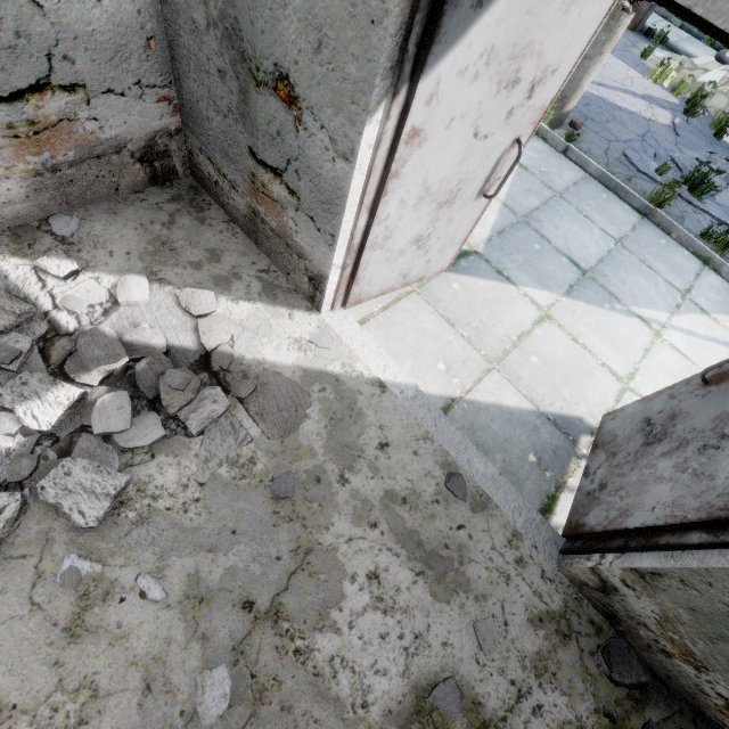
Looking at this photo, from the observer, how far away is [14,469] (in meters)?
1.89

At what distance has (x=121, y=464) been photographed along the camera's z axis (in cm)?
206

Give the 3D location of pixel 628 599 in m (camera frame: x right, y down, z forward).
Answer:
(1.49, 1.32, 2.05)

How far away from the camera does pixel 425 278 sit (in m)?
3.35

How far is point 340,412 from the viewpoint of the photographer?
8.30 ft

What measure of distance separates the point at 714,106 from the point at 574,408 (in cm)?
952

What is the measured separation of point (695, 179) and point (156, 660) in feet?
27.8

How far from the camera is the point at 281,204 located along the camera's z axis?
2457 millimetres

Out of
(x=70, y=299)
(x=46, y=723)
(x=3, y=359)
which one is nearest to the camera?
(x=46, y=723)

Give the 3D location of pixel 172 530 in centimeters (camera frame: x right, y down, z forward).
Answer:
(-104, 90, 198)

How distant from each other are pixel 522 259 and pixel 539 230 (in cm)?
66

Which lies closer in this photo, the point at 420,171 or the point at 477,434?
the point at 420,171

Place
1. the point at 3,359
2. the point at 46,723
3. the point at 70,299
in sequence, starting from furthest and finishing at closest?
the point at 70,299, the point at 3,359, the point at 46,723

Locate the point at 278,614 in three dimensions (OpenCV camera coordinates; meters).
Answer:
(-0.45, 1.31, 1.91)

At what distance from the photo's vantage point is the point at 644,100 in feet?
24.6

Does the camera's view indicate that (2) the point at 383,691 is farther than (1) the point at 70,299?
No

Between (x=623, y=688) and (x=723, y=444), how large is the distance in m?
1.55

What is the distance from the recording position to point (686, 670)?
2016 mm

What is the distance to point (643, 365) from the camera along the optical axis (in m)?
3.68

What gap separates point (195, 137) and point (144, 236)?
86cm

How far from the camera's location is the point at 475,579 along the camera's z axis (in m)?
2.23

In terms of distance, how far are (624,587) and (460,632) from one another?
3.09ft

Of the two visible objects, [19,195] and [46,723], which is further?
[19,195]
